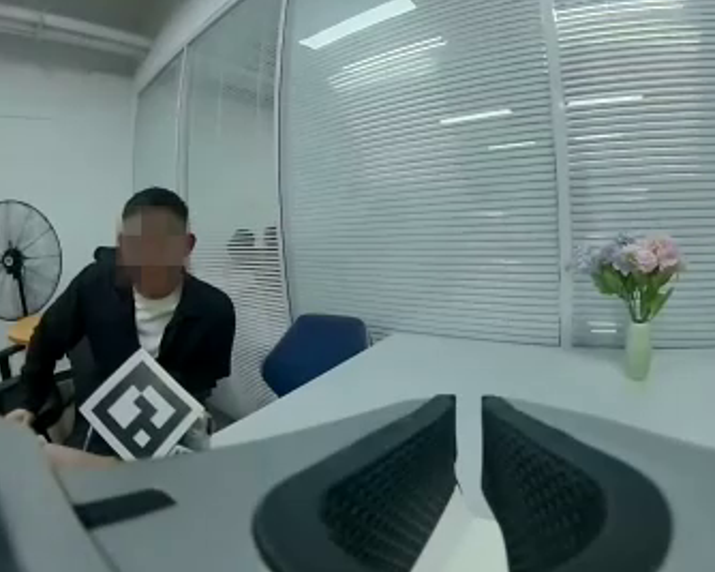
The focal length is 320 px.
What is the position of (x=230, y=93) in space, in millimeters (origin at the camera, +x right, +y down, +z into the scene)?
(-726, -968, 1565)

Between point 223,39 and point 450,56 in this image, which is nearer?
point 450,56

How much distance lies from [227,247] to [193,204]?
49.6cm

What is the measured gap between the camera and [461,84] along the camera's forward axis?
779 mm

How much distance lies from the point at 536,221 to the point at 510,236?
8.2 cm

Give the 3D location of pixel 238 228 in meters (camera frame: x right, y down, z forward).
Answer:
(-0.597, -0.272, 1.636)

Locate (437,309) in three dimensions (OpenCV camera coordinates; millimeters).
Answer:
(242, 76, 977)

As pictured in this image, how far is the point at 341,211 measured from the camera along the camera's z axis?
1155 millimetres

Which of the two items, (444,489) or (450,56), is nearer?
(444,489)

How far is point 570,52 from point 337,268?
1031 mm

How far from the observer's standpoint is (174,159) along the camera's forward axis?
2.067 m

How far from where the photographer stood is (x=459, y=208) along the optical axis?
864 millimetres

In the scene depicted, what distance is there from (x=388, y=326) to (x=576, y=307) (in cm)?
61.9

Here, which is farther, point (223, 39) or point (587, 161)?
point (223, 39)

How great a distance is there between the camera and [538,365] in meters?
0.672

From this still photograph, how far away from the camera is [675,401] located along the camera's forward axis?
0.380m

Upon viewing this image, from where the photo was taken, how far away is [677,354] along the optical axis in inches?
20.01

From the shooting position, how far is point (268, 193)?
1.420m

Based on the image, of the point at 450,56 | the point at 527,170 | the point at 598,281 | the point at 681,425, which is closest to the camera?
the point at 681,425

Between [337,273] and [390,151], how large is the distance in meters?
0.485

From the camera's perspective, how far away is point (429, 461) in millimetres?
93

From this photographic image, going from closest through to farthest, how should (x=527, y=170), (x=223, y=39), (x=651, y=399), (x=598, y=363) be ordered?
(x=651, y=399)
(x=598, y=363)
(x=527, y=170)
(x=223, y=39)

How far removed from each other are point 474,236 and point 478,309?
21.5cm
